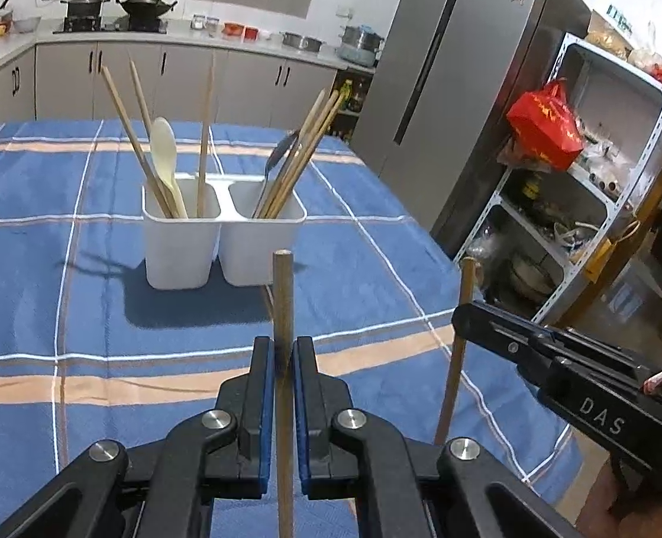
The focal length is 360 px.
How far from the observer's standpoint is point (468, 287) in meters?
0.19

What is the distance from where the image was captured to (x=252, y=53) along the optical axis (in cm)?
194.2

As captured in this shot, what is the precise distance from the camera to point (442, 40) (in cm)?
148.8

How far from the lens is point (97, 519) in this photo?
0.04m

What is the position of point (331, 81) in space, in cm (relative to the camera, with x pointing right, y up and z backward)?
(3.4, 130.4, -230.9)

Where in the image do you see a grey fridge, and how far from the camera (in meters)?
(458, 96), 1.485 meters

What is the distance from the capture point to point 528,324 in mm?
164

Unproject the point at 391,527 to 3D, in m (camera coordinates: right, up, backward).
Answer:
(0.012, -0.045, -0.052)

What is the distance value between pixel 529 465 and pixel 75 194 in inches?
25.46

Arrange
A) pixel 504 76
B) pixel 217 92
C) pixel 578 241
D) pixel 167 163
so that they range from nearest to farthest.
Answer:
1. pixel 167 163
2. pixel 504 76
3. pixel 578 241
4. pixel 217 92

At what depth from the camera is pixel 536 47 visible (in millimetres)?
1187

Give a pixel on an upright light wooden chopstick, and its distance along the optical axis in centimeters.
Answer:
(284,297), 11.5 centimeters

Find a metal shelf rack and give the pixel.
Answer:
(582, 190)

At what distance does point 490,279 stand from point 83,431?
1914mm

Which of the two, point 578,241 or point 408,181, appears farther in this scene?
point 408,181

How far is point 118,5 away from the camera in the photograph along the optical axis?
64.17 inches

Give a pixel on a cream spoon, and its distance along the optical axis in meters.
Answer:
[167, 167], 0.306 meters

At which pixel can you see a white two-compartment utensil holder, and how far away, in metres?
(184, 251), 0.310 metres

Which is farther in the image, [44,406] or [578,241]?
[578,241]

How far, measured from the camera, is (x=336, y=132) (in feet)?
8.83

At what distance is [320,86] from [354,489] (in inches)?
101.68

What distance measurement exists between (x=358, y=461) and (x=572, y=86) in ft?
6.87
